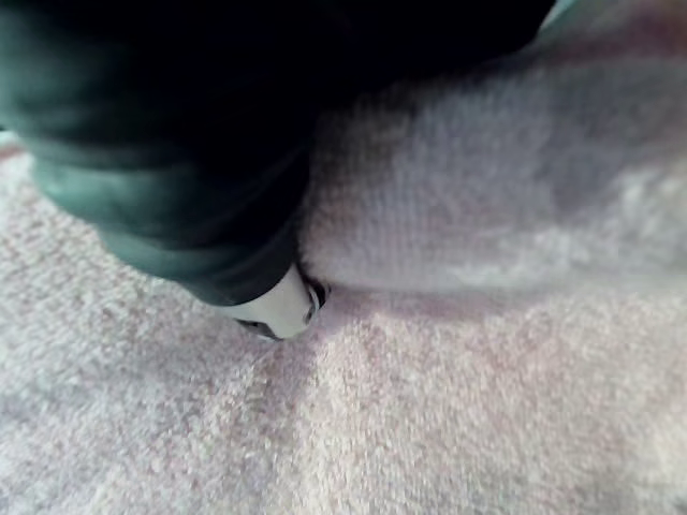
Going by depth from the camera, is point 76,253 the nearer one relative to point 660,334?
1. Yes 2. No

1

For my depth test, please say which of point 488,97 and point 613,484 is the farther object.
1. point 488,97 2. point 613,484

2

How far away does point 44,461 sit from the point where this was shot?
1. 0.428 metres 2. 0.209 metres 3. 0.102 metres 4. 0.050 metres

3

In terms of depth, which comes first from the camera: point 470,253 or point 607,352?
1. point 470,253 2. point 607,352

1

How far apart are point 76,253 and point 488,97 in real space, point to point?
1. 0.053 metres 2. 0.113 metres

2

